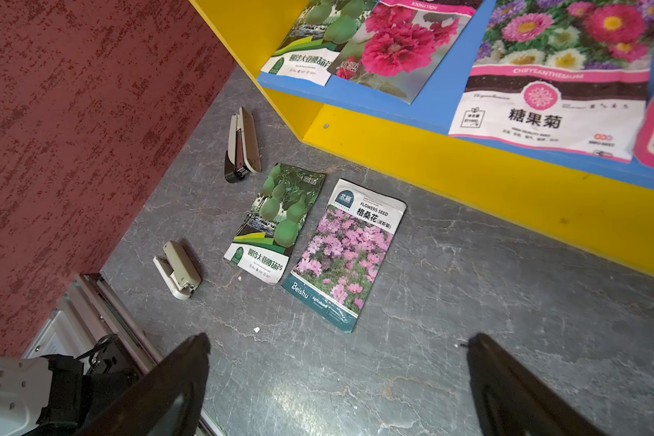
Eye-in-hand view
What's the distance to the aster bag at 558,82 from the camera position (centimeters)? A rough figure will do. approx. 21 centimeters
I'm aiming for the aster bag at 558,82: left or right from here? right
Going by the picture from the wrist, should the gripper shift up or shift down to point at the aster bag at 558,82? up
